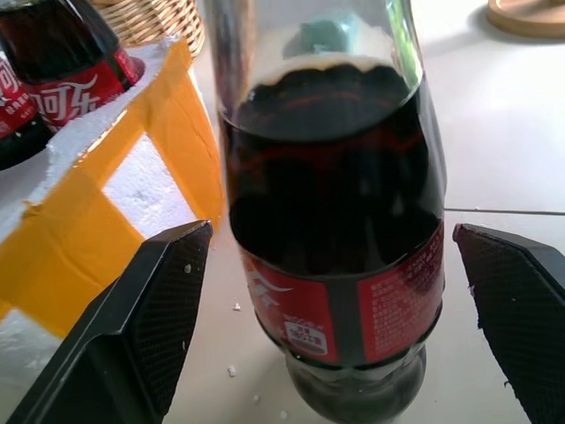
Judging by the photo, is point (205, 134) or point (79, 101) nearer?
point (79, 101)

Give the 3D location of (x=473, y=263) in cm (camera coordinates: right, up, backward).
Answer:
(4.9, -1.3, -8.8)

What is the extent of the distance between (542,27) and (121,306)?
356 millimetres

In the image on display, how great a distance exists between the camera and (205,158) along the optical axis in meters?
0.195

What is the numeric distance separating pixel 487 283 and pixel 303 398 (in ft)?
0.278

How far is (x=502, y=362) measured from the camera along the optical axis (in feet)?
0.253

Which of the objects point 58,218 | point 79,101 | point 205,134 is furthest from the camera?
point 205,134

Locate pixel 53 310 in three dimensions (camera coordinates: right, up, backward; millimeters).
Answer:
(-75, -33, -114)

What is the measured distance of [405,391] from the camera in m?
0.116

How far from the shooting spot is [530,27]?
0.281m

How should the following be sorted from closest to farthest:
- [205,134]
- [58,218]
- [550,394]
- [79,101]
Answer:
[550,394] → [58,218] → [79,101] → [205,134]

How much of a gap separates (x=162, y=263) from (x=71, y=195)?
0.069m

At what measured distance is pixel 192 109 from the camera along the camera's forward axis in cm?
18.3

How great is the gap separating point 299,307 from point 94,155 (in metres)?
0.096

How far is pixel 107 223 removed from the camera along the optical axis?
0.438 ft

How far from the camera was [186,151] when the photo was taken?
7.10 inches

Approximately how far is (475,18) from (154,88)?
1.041 ft

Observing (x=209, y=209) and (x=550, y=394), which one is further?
(x=209, y=209)

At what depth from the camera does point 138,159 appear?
14.9 cm

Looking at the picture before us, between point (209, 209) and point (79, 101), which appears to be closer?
point (79, 101)

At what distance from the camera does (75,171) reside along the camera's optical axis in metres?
0.118

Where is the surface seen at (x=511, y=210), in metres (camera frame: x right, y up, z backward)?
(0.116, 0.000, -0.174)

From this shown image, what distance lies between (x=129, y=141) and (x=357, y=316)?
0.381ft
